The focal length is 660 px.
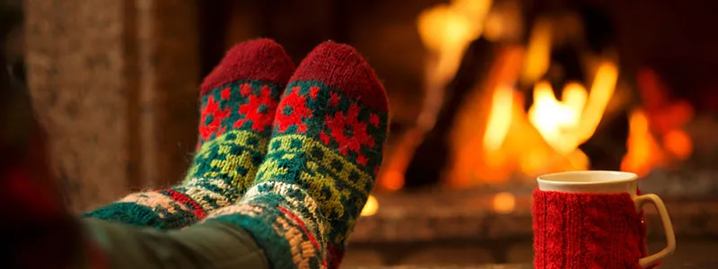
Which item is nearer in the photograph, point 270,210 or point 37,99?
point 270,210

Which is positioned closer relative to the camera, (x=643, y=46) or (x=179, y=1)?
(x=179, y=1)

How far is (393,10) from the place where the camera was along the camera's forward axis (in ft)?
4.63

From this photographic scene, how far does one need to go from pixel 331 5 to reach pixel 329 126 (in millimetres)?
690

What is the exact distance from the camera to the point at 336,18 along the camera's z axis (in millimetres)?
1397

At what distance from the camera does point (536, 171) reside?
1.37 metres

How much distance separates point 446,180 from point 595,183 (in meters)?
0.88

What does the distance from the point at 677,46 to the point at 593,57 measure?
0.66 ft

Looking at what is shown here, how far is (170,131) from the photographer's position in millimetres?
1163

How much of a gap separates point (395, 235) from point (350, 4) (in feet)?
1.71

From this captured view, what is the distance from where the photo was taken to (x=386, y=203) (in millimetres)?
1238

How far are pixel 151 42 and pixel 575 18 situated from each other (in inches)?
32.9

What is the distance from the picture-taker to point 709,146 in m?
1.36

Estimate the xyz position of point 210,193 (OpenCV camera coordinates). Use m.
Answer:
(-0.15, 0.06, 0.68)

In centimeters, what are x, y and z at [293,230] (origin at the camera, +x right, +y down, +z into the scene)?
(-5, 8, 52)

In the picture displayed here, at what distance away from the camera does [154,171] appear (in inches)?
45.0

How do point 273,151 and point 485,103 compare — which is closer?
point 273,151

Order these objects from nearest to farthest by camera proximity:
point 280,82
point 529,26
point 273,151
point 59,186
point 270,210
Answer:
point 59,186
point 270,210
point 273,151
point 280,82
point 529,26

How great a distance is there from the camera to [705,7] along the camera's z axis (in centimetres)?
137

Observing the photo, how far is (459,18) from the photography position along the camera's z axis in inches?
53.9

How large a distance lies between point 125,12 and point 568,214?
0.88 m

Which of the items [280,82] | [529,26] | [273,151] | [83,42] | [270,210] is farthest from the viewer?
[529,26]

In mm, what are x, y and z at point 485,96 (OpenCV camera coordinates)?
(261, -79, 1362)
